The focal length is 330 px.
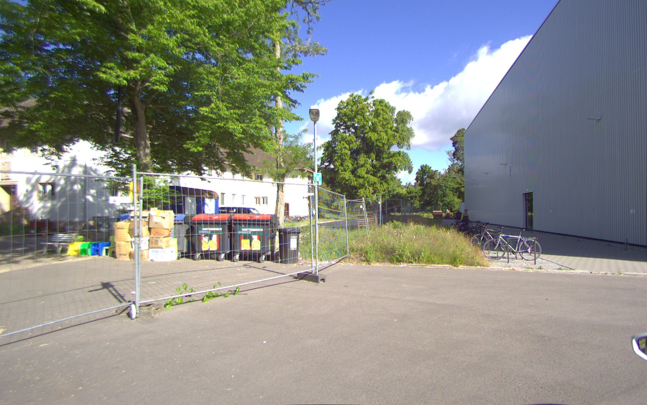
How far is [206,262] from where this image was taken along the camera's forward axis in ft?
30.9

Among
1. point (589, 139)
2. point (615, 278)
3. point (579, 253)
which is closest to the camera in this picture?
point (615, 278)

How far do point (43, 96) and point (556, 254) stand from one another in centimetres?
1714

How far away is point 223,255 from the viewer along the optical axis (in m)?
11.0

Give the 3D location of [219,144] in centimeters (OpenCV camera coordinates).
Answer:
(-412, -225, 1286)

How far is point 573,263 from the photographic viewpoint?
31.3ft

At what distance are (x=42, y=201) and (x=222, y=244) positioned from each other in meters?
22.5

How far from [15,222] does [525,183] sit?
36751 millimetres

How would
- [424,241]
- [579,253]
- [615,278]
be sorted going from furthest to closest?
[579,253] → [424,241] → [615,278]

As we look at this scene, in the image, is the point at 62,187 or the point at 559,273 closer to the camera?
the point at 559,273

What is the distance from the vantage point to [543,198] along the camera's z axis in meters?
23.4

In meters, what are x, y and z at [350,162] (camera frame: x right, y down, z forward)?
(3.43, -5.72, 47.02)

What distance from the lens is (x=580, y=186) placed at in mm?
18385

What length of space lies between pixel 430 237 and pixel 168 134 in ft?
38.6

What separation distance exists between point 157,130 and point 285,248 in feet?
28.0

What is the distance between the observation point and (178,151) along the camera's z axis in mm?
14965

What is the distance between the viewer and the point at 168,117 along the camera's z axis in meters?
13.7

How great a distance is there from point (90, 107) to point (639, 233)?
22.3 meters

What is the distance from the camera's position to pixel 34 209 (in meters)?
24.5

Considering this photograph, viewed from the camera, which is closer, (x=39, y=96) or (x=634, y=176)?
(x=39, y=96)

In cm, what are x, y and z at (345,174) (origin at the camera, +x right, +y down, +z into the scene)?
(272, -405, 4592)

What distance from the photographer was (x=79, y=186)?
24082 mm

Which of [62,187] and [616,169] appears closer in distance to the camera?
[616,169]
